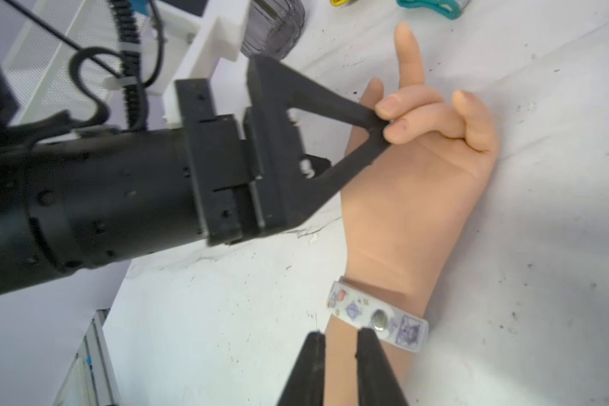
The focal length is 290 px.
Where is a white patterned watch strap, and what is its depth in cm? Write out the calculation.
Position in the image: (401, 329)
Endpoints: (328, 296), (425, 339)
Apparent size = sqrt((425 - 328)**2 + (339 - 296)**2) = 106 px
True size ~ 5.3 cm
Distance from the camera = focal length * true size / apparent size = 290 * 5.3 / 106 = 14.5 cm
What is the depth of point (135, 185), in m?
0.12
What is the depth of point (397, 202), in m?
0.16
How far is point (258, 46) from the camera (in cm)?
37.8
